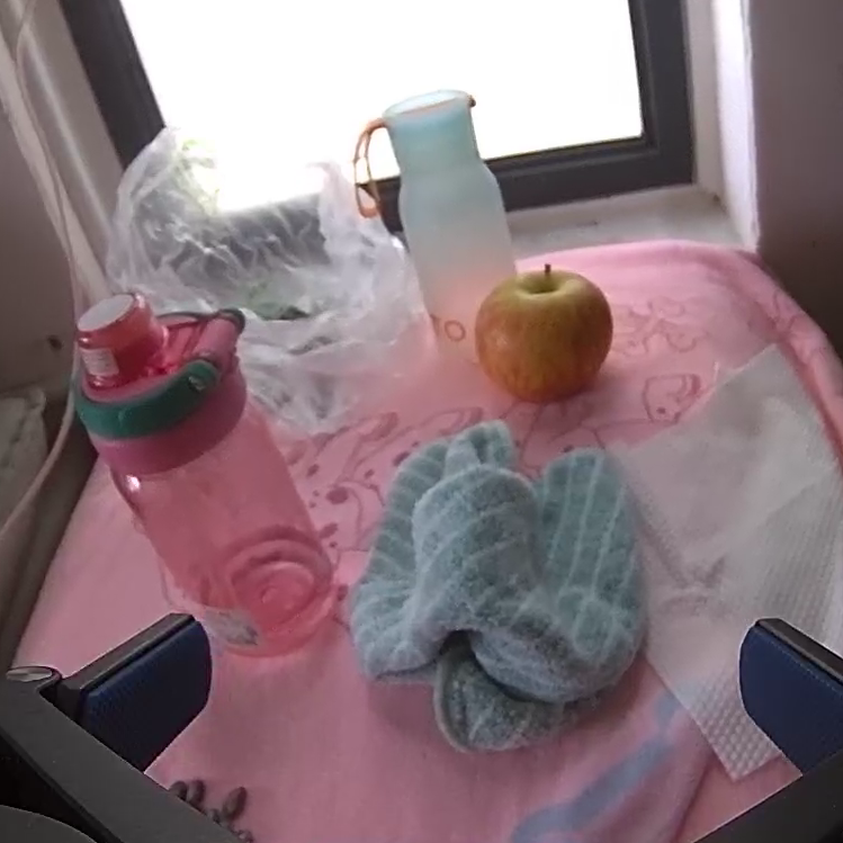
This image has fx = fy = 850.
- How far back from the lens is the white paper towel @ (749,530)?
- about 38.2 cm
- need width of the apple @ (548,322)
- about 7.9 cm
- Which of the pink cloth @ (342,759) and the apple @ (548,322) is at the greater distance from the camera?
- the apple
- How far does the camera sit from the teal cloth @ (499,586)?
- about 32.2 cm
